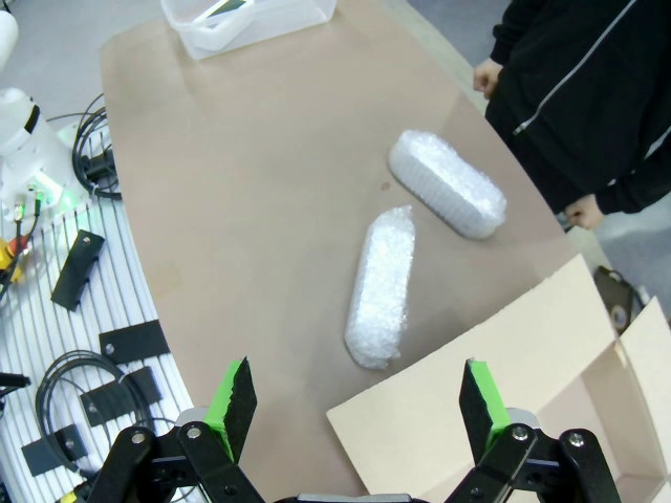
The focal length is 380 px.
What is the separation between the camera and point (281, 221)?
504 millimetres

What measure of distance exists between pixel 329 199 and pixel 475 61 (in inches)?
76.22

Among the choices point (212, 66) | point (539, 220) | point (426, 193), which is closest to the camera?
point (426, 193)

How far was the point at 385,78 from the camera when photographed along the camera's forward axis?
61.3cm

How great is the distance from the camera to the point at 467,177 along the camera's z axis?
460mm

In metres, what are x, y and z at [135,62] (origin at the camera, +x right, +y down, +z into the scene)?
(-0.387, -0.383, 0.596)

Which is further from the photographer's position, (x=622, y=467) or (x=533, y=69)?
(x=533, y=69)

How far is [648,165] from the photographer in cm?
51.4

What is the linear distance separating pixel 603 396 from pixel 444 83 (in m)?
0.58

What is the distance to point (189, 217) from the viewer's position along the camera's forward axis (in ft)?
1.63

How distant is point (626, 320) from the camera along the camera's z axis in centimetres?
146.5

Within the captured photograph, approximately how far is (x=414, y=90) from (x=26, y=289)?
2.718 ft

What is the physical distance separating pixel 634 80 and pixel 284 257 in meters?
0.61

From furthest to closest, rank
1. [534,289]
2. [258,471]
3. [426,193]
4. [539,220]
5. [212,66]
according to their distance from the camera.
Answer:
[212,66] → [539,220] → [426,193] → [258,471] → [534,289]

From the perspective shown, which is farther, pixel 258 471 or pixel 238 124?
pixel 238 124

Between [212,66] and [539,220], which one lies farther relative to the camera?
[212,66]

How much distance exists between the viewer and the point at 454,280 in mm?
496

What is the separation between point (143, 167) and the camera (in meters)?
0.52

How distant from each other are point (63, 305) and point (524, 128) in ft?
3.01

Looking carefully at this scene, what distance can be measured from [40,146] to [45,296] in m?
0.28

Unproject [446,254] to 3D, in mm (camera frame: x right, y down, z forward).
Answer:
(152, -8, 508)

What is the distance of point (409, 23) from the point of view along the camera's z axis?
1956 mm

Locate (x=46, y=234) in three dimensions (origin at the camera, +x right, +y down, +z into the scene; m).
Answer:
(-0.588, -0.052, 0.615)
